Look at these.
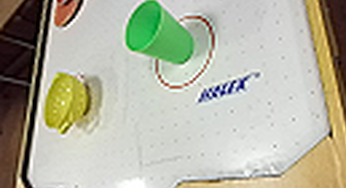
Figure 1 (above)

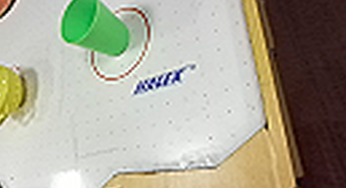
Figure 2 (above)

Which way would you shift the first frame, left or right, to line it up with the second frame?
left
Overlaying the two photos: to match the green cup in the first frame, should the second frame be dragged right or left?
right
